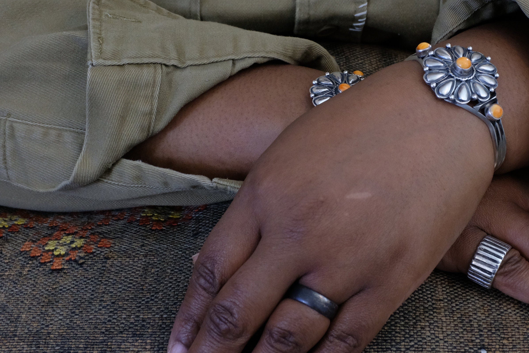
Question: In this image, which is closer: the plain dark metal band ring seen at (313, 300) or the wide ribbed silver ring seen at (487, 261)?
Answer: plain dark metal band ring

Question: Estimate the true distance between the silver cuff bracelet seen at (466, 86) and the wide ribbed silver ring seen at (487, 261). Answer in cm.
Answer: 8.3

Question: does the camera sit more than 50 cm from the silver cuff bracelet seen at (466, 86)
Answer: no

